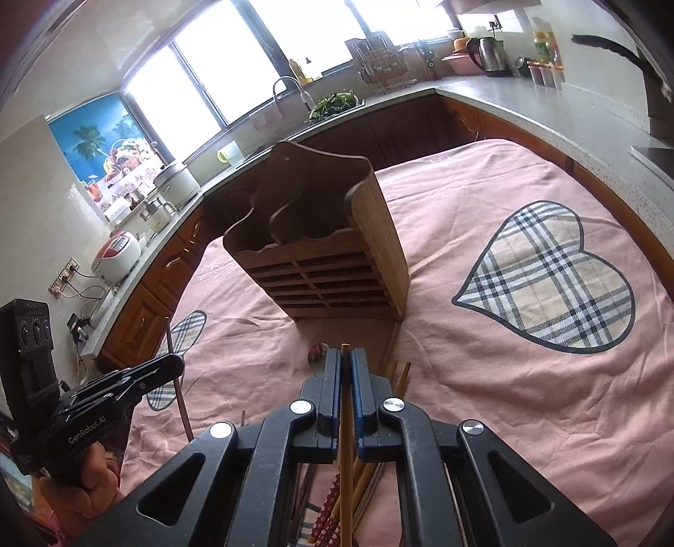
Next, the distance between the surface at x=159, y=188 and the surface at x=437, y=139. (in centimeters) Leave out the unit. 170.4
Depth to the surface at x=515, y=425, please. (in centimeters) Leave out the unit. 13.8
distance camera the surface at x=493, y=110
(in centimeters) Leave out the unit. 45.7
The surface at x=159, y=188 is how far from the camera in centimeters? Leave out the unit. 131.9
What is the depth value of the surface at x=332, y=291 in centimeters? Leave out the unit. 24.5
